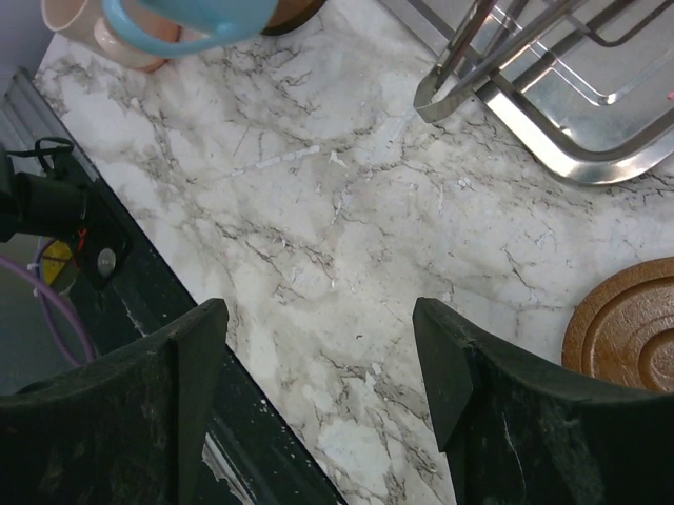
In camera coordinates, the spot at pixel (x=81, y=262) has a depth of 0.452 m.
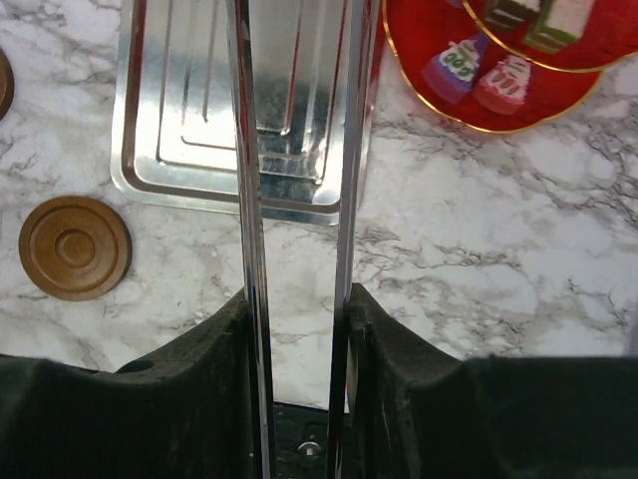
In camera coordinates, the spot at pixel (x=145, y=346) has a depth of 0.424 m.
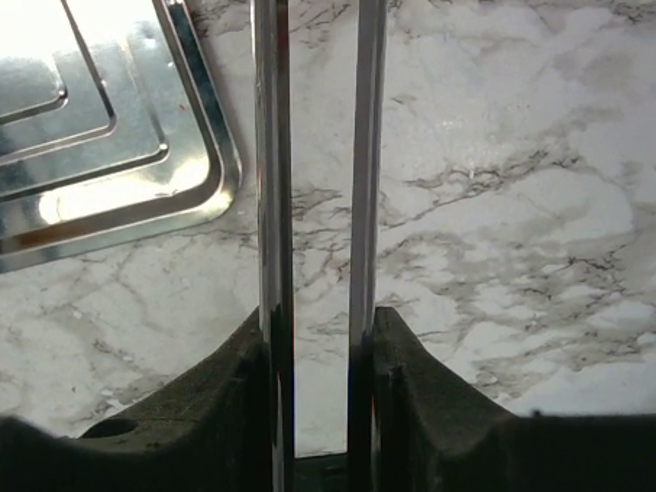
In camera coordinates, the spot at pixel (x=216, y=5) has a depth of 0.303 m.
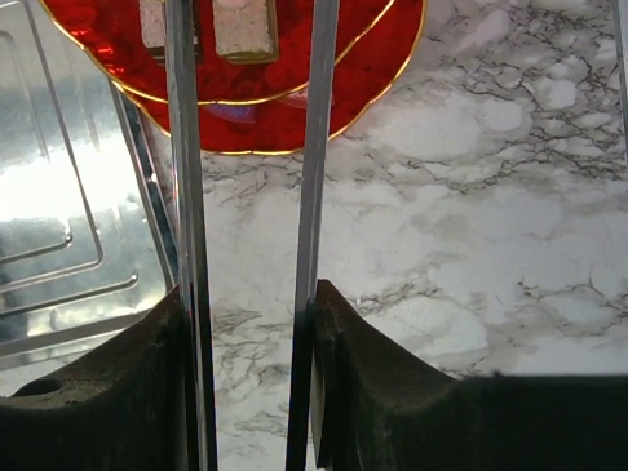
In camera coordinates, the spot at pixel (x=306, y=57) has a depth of 0.243 m.
